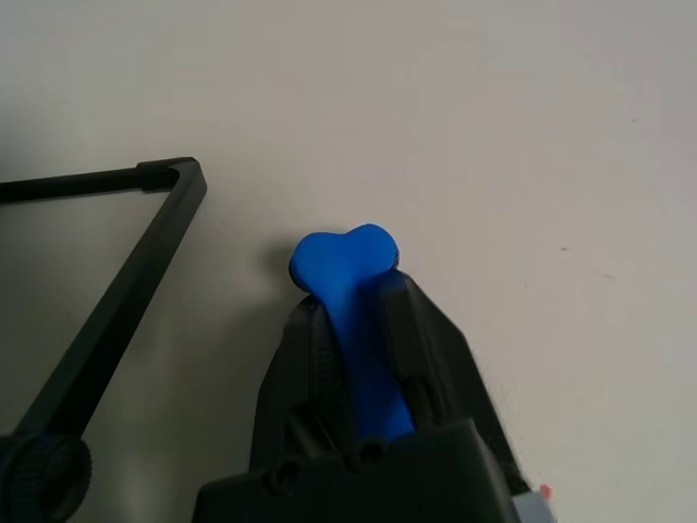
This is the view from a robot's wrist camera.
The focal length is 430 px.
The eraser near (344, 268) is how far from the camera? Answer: approximately 125 mm
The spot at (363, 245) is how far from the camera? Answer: approximately 127 mm
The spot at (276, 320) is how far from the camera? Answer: approximately 155 mm
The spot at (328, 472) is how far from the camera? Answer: approximately 66 mm
